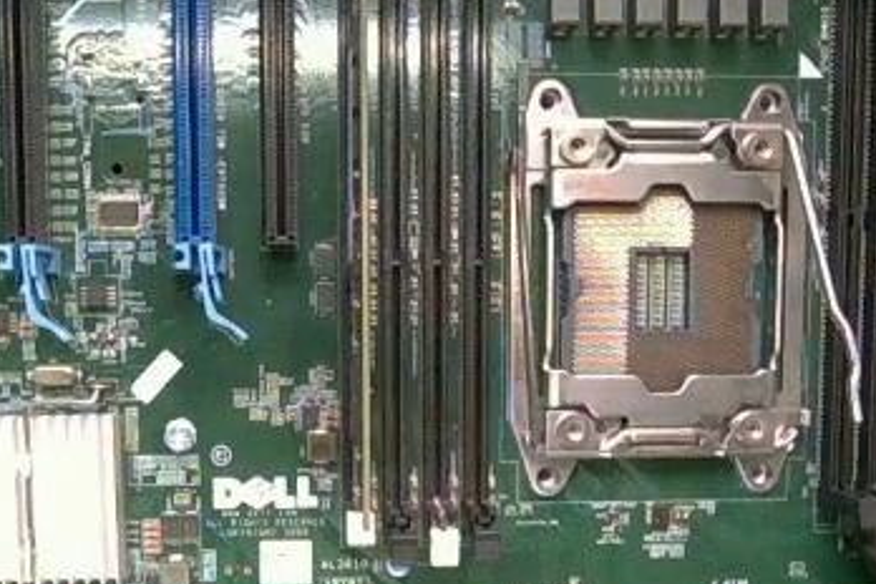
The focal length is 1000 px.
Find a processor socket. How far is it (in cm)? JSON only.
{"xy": [658, 232], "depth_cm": 24.7}
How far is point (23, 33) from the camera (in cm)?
23.2
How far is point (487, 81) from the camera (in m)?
0.241
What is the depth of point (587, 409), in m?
0.248
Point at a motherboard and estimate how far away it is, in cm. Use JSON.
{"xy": [469, 268], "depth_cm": 24.4}
